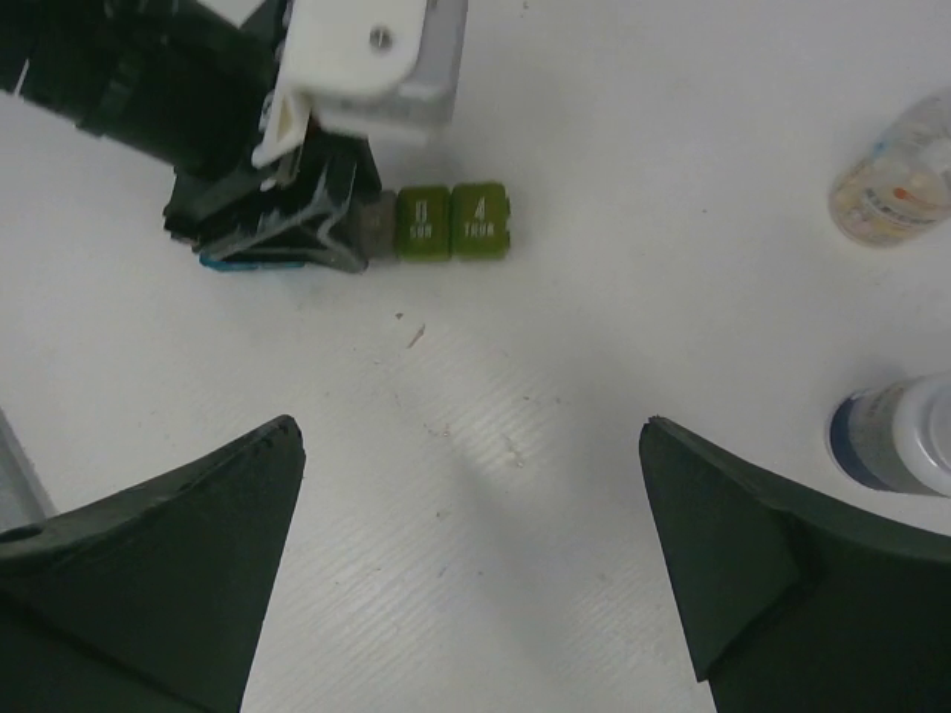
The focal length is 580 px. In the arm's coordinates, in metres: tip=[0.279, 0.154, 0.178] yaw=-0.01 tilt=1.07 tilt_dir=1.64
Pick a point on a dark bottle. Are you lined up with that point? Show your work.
Dark bottle: at (892, 434)
Going straight down, the gripper lands at: (516, 449)
Gap right in the picture ≈ 0.156 m
Gap up in the picture ≈ 0.004 m
Picture right, in the arm's axes = (cos(yaw), sin(yaw)) = (cos(-0.01), sin(-0.01)) = (1.000, -0.010)
Picture up, in the arm's axes = (-sin(yaw), cos(yaw)) = (0.010, 1.000)
Move = gap right × picture right + gap up × picture up = 0.156 × (1.000, -0.010) + 0.004 × (0.010, 1.000) = (0.156, 0.002) m
Target = tip + move = (0.279, 0.154) + (0.156, 0.002) = (0.435, 0.156) m
Distance to move = √(0.156² + 0.002²) = 0.156 m
Lined up (within 0.02 m)? 0.156 ≥ 0.02, so no
